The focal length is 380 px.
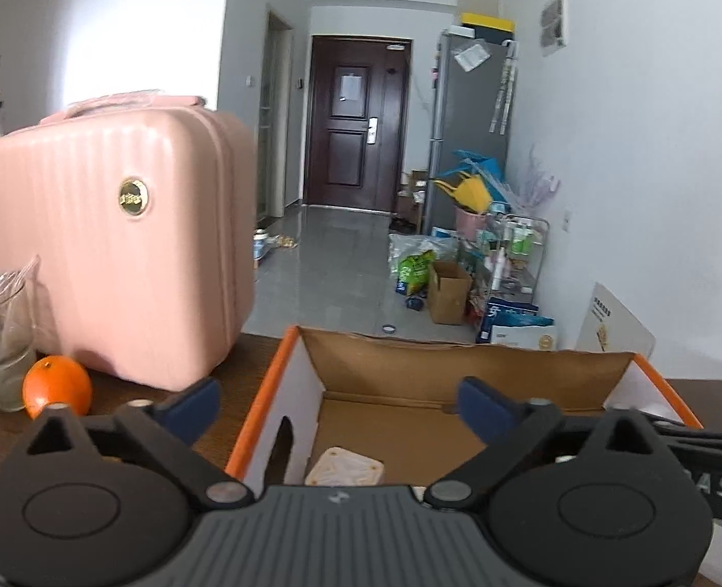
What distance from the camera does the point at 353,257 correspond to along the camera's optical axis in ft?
9.75

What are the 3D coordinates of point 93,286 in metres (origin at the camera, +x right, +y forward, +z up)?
(-0.207, 0.246, 0.005)

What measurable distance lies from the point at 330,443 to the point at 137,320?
17.4 cm

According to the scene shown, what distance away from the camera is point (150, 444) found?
7.0 cm

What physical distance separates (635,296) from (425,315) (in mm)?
1336

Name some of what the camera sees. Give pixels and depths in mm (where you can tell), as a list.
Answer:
- round orange fruit (57,394)
- dark brown wooden table (220,405)
- gold badge (134,198): 216 mm
- clear glass tumbler (3,350)

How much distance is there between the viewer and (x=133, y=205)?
0.22 m

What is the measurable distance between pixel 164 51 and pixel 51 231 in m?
2.56

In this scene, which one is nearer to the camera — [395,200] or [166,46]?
[166,46]

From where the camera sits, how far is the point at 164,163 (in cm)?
20.8

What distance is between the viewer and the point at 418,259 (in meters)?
2.34

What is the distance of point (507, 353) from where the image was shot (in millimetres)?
297

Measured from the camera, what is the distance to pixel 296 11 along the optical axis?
10.230ft

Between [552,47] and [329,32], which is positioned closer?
[552,47]

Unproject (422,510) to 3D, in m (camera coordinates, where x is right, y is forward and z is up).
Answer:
(0.011, 0.055, -0.036)

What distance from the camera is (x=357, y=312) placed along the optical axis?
2151 millimetres

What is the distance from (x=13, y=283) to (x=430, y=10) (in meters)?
4.52

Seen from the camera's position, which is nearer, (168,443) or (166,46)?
(168,443)
